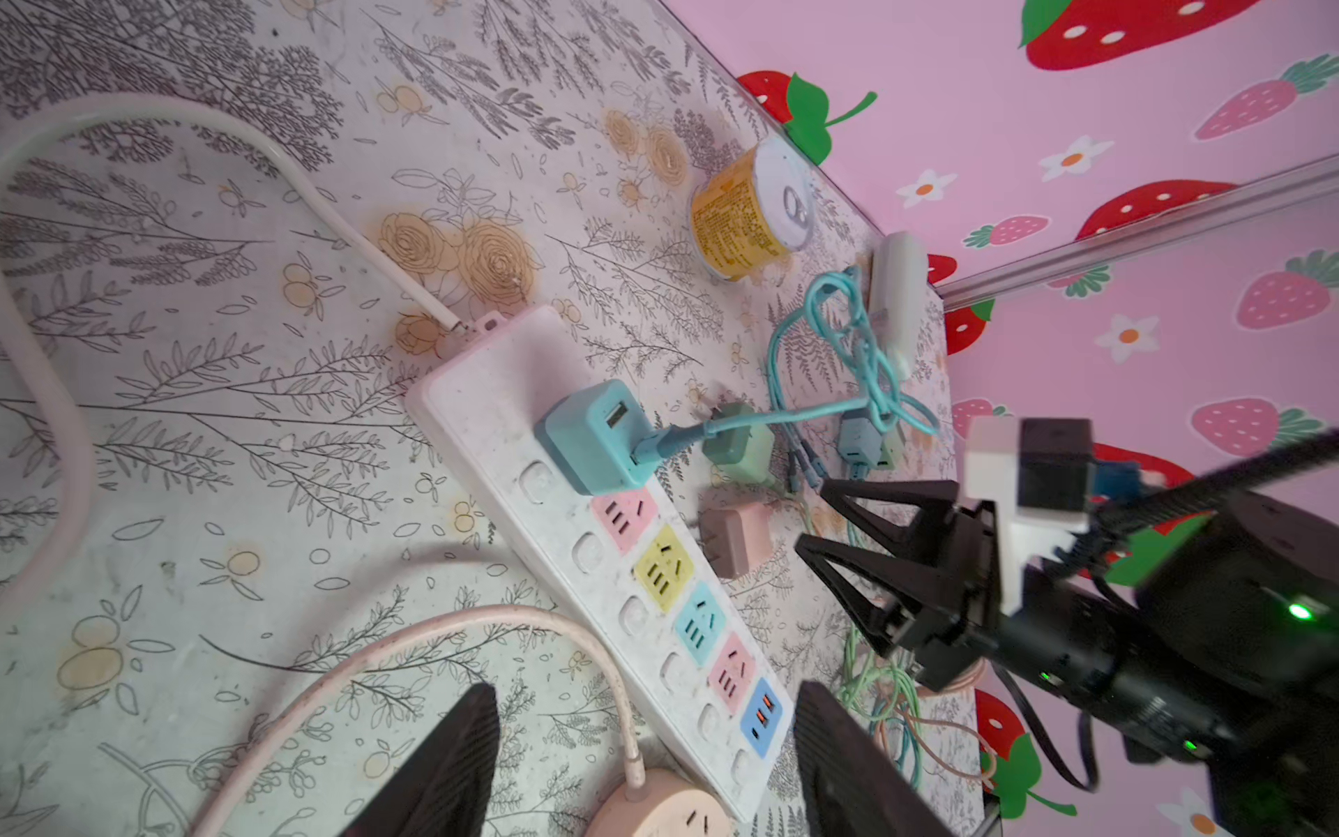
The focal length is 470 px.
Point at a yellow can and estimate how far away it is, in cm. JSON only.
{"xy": [750, 217], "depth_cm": 31.6}
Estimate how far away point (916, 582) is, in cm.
24.9
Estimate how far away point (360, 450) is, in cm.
19.4
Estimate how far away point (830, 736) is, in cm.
7.7
